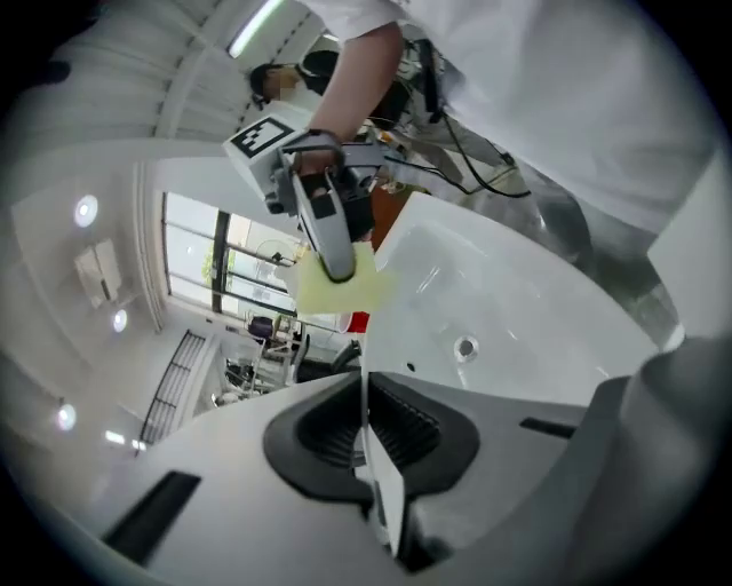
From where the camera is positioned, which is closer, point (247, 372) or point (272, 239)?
point (247, 372)

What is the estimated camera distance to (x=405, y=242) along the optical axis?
0.446 m

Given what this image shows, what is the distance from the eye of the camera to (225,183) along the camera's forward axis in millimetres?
2564

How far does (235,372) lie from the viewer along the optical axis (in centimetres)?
168.4

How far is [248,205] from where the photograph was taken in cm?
292.9

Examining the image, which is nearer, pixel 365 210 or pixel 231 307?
pixel 365 210

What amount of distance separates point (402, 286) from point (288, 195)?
1.080 ft

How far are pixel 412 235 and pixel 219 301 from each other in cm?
593.0

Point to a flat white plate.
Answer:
[366, 396]

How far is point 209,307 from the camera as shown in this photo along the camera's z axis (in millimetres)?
4344

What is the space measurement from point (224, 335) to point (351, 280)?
6.393m

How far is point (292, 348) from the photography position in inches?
63.87

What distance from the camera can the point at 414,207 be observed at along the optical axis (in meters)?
0.434

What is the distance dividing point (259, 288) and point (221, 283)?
3.636ft

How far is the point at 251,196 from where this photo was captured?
284.3 centimetres

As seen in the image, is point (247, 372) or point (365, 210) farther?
point (247, 372)

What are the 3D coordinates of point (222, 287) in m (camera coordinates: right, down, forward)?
(-3.975, -0.039, 4.111)

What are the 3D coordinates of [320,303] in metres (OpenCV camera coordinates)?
(-0.036, 0.013, 0.145)
